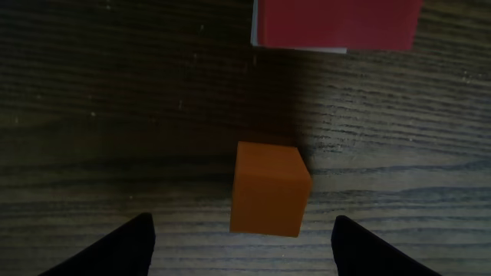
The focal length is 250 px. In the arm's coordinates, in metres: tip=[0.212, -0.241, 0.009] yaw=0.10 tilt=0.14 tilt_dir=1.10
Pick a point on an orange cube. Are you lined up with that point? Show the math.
Orange cube: at (270, 188)
Spot straight below the gripper: (240, 230)
Gap right in the image ≈ 0.010 m
Gap up in the image ≈ 0.022 m
Image right, in the arm's axes = (cos(yaw), sin(yaw)) = (cos(0.10), sin(0.10)) = (0.995, 0.100)
Image up, in the arm's axes = (-sin(yaw), cos(yaw)) = (-0.100, 0.995)
Move = gap right × image right + gap up × image up = 0.010 × (0.995, 0.100) + 0.022 × (-0.100, 0.995) = (0.008, 0.023) m
Target = tip + move = (0.212, -0.241) + (0.008, 0.023) = (0.220, -0.218) m
Length of the move = √(0.008² + 0.023²) = 0.024 m
Lined up (within 0.02 m)? 0.024 ≥ 0.02, so no
